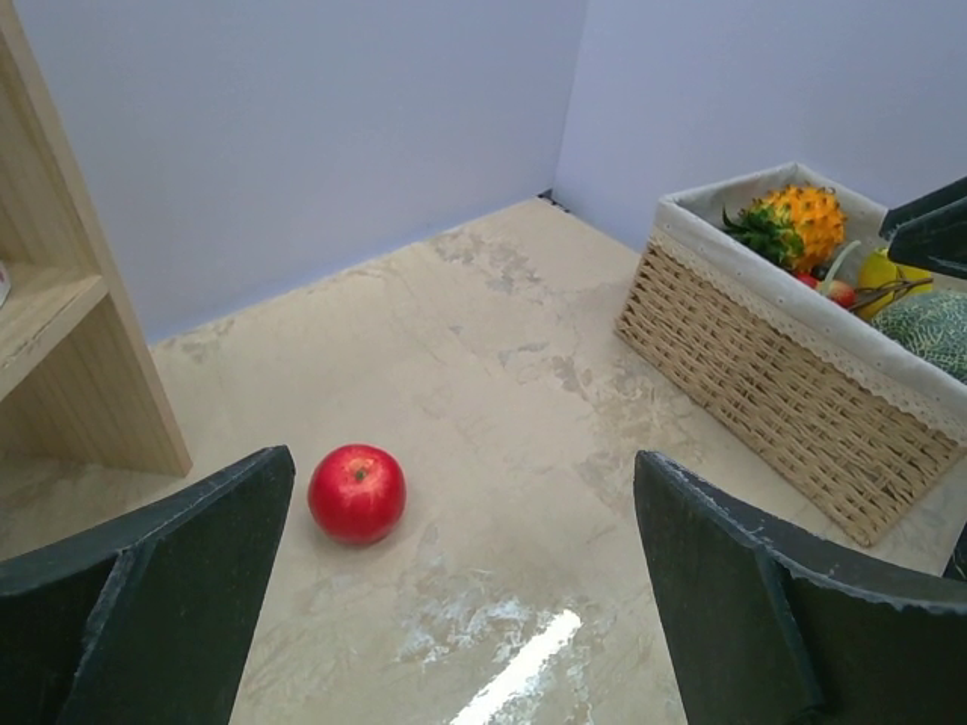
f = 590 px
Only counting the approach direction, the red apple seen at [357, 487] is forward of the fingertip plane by 149 mm.
